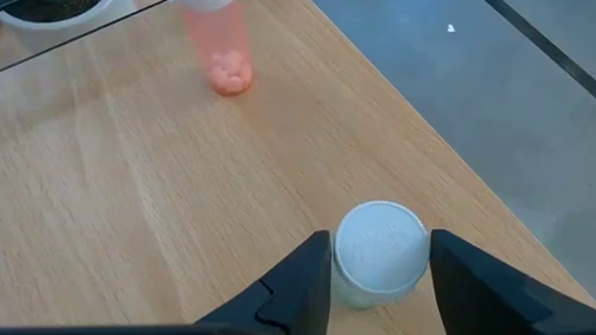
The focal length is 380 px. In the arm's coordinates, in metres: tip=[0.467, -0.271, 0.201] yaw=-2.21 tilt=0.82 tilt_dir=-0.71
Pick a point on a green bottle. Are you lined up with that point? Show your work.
Green bottle: at (379, 248)
Going straight down, the gripper lands at: (387, 245)
Gap right in the picture ≈ -0.003 m
Gap up in the picture ≈ -0.004 m
Picture right, in the arm's axes = (cos(yaw), sin(yaw)) = (cos(-2.21), sin(-2.21)) = (-0.597, -0.803)
Picture up, in the arm's axes = (-sin(yaw), cos(yaw)) = (0.803, -0.597)
Move = gap right × picture right + gap up × picture up = -0.003 × (-0.597, -0.803) + (-0.004) × (0.803, -0.597) = (-0.001, 0.005) m
Goal = tip + move = (0.467, -0.271) + (-0.001, 0.005) = (0.466, -0.266) m
Distance to move = √((-0.001)² + 0.005²) = 0.005 m
Lined up (within 0.02 m)? 0.005 < 0.02, so yes
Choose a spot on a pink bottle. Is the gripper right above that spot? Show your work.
Pink bottle: at (217, 32)
Going straight down, the gripper lands at: (387, 245)
Gap right in the picture ≈ -0.063 m
Gap up in the picture ≈ 0.089 m
Picture right, in the arm's axes = (cos(yaw), sin(yaw)) = (cos(-2.21), sin(-2.21)) = (-0.597, -0.803)
Picture up, in the arm's axes = (-sin(yaw), cos(yaw)) = (0.803, -0.597)
Move = gap right × picture right + gap up × picture up = -0.063 × (-0.597, -0.803) + 0.089 × (0.803, -0.597) = (0.109, -0.003) m
Goal = tip + move = (0.467, -0.271) + (0.109, -0.003) = (0.576, -0.274) m
Distance to move = √(0.109² + (-0.003)²) = 0.109 m
Lined up (within 0.02 m)? 0.109 ≥ 0.02, so no
